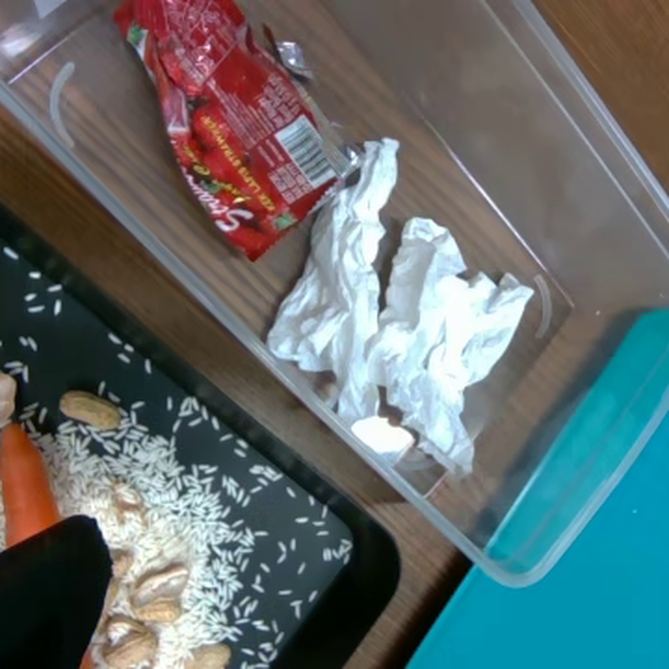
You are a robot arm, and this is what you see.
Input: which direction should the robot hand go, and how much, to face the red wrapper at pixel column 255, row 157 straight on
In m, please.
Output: Left by 0.07 meters, up by 0.02 meters
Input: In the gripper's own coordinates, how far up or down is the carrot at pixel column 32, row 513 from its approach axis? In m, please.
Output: Down by 0.10 meters
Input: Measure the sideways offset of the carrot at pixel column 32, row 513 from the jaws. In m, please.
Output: Left by 0.15 meters
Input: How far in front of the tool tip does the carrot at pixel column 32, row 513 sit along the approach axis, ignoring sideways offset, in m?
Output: 0.12 meters
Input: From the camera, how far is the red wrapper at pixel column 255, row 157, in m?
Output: 0.28 meters
